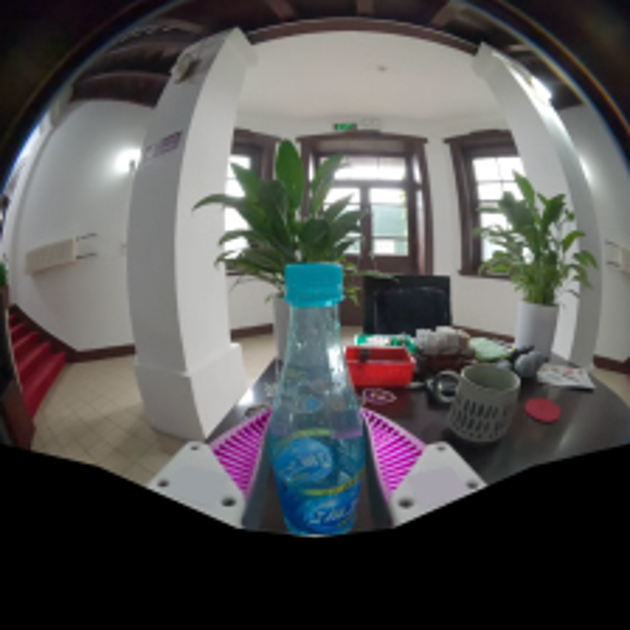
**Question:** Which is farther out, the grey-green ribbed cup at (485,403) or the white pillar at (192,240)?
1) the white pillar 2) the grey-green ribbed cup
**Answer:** 1) the white pillar

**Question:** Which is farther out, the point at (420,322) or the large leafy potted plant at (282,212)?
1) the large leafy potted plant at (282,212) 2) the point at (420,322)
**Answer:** 2) the point at (420,322)

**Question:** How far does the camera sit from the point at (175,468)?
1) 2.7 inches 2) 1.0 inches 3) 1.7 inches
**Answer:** 1) 2.7 inches

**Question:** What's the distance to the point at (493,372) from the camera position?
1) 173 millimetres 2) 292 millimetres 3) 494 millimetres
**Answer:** 2) 292 millimetres

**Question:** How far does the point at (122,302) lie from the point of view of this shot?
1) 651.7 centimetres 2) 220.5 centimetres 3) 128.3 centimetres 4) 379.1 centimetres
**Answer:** 2) 220.5 centimetres

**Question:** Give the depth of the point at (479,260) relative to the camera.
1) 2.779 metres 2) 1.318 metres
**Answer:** 1) 2.779 metres

